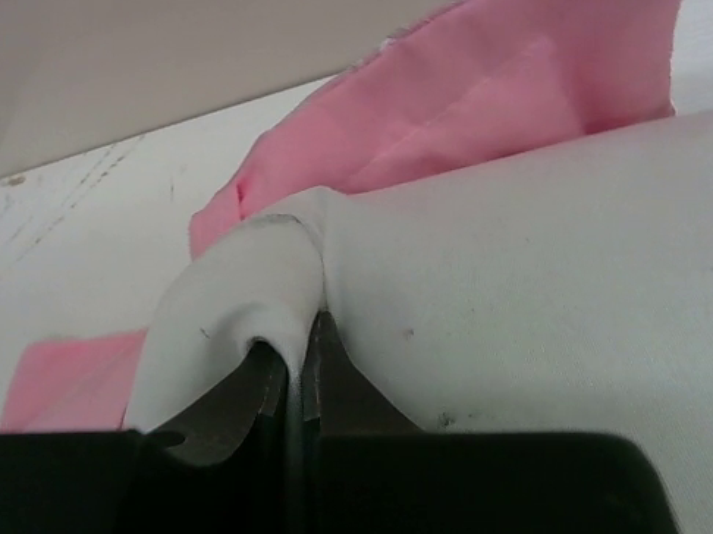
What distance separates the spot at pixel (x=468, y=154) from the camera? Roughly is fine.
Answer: 7 inches
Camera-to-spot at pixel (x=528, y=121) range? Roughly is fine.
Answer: 7 inches
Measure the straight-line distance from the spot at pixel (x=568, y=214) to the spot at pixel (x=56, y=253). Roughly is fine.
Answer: 19 inches
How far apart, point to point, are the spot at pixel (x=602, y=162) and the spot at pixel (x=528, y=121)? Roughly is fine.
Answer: 1 inch
